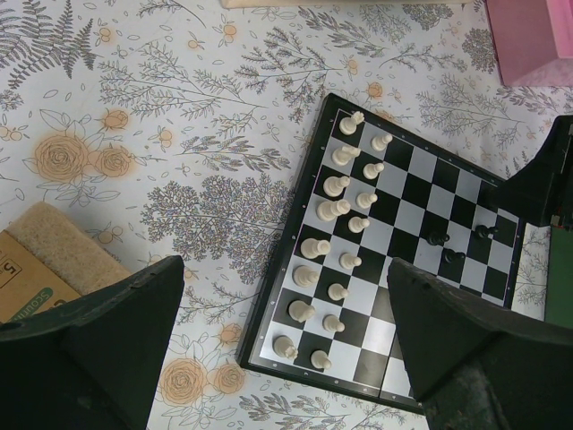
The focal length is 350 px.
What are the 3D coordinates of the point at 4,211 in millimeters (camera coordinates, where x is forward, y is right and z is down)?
(280, -230, -5)

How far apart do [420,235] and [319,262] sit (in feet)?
0.39

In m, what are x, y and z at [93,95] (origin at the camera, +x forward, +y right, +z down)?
(0.309, -0.174, -0.110)

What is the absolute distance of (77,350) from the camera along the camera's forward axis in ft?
0.26

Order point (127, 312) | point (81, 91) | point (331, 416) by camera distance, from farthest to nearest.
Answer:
1. point (331, 416)
2. point (81, 91)
3. point (127, 312)

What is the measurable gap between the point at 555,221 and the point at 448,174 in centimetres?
11.4

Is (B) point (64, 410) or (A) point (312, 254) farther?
(A) point (312, 254)

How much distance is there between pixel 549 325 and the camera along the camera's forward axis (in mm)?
72

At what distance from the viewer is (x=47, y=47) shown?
0.30 m

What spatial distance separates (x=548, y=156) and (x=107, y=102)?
40.3cm

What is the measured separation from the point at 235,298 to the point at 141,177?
139mm

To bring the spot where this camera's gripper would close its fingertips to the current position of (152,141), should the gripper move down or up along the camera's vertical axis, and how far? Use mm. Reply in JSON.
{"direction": "up", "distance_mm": 89}

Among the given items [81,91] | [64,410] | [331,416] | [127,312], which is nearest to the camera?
[64,410]

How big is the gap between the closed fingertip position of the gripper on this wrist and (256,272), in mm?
188

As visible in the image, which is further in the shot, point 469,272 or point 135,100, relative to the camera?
point 469,272

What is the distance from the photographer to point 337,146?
0.35m

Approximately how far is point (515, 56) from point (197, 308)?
47.9 cm

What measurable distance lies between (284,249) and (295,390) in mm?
135

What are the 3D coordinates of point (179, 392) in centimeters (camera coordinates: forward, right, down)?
(30.1, -9.4, 15.2)

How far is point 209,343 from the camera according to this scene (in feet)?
1.03

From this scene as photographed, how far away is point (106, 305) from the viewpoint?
93 millimetres

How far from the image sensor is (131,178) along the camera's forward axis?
310 mm

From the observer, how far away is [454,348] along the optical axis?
83 mm

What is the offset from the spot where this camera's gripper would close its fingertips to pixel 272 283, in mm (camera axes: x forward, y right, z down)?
(172, -12, 41)

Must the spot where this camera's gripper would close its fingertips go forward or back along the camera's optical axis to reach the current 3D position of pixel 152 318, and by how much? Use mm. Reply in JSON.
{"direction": "back", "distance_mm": 29}

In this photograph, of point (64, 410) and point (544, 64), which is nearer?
point (64, 410)

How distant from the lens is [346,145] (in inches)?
14.06
